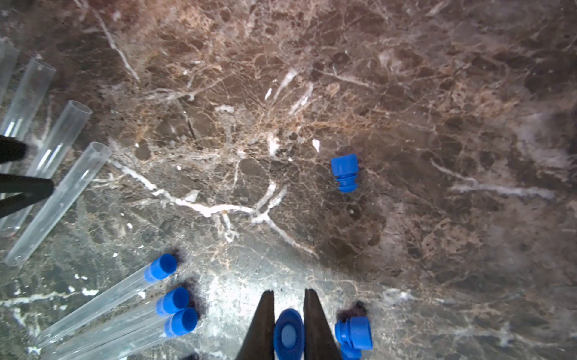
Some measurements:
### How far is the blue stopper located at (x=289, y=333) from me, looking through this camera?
75 mm

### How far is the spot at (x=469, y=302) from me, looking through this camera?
117 mm

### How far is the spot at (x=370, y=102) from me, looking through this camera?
131 mm

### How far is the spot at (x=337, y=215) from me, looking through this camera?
134 mm

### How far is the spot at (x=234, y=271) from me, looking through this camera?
150 mm

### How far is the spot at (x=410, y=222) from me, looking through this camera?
124 mm

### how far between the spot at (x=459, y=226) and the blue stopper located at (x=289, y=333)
113 mm

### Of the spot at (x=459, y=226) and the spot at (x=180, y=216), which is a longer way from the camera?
the spot at (x=180, y=216)

